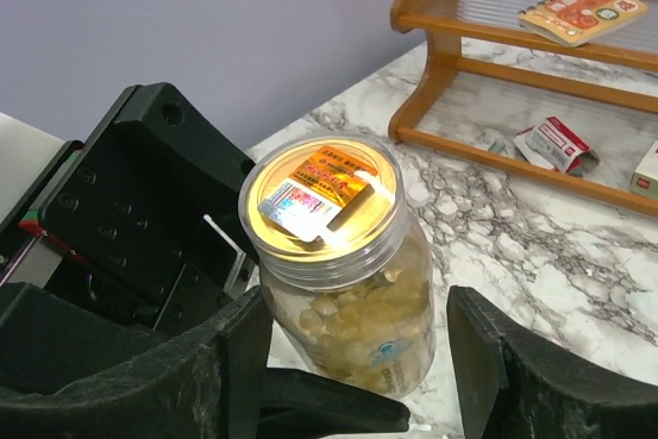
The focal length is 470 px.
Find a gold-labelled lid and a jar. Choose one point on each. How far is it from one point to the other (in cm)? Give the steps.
Gold-labelled lid: pixel (358, 224), depth ≈ 10.3 cm
Jar: pixel (348, 292), depth ≈ 11.4 cm
Difference in the image plane ≈ 1.6 cm
Depth difference = 11.4 − 10.3 = 1.1 cm
Total distance = √(difference in the image plane² + depth difference²) = √(1.6² + 1.1²) = 1.9 cm
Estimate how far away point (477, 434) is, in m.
0.11
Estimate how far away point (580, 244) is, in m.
0.50
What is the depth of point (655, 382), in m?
0.40
